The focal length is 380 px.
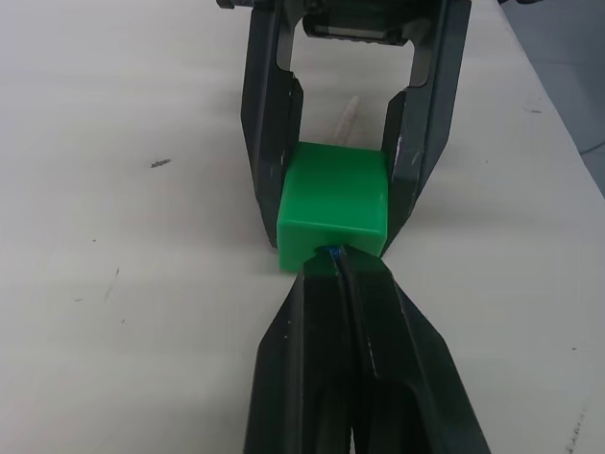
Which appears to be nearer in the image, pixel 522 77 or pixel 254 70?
pixel 254 70

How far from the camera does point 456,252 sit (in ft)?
0.386

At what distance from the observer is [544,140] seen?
0.149 metres

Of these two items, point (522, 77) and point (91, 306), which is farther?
point (522, 77)

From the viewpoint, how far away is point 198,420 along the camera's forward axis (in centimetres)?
9.2

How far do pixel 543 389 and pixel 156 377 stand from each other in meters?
0.100

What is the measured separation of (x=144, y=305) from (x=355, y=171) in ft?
0.234

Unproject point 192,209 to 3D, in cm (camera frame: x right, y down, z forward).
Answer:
(-3.7, -0.6, 12.8)

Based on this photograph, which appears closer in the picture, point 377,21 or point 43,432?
point 43,432

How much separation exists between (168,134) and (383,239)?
0.327 feet

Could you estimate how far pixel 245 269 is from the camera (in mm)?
114

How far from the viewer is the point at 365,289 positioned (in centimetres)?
7.1

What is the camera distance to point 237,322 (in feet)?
0.346

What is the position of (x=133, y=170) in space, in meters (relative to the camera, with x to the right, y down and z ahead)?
(-0.062, -0.021, 0.139)

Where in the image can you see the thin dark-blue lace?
(331, 251)

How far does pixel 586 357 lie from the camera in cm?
10.1

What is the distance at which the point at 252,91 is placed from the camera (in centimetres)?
10.1

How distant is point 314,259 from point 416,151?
0.128 ft
